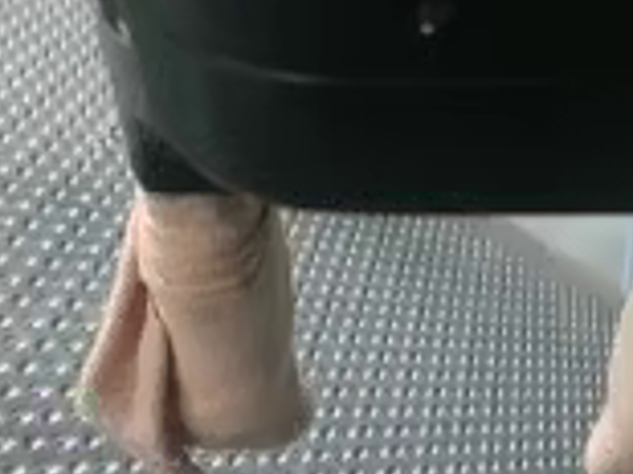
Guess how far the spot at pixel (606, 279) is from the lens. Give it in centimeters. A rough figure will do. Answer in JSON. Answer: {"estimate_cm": 102}
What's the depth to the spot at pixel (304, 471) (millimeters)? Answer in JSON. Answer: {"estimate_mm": 587}
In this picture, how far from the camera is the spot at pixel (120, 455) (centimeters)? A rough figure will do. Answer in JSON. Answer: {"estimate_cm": 52}
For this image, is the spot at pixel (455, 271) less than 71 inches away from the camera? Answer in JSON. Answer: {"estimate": true}
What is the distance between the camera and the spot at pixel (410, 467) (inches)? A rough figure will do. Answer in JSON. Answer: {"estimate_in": 25}
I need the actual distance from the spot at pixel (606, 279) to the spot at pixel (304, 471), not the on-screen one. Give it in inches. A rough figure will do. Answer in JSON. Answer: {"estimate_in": 20}
